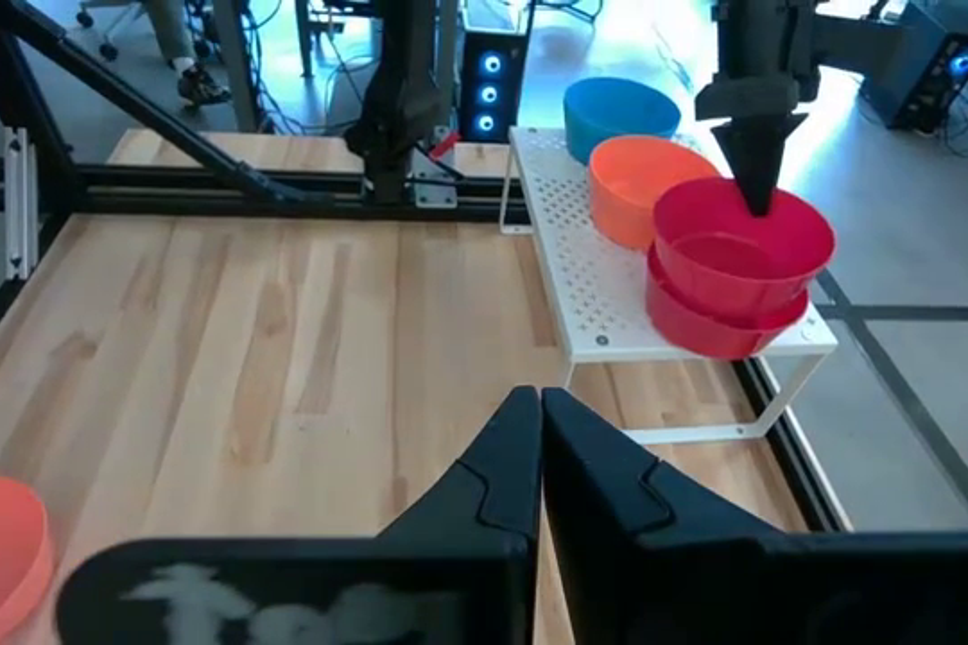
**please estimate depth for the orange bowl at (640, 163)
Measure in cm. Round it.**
53 centimeters

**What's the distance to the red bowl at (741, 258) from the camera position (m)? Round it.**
0.44 meters

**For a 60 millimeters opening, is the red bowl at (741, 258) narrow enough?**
no

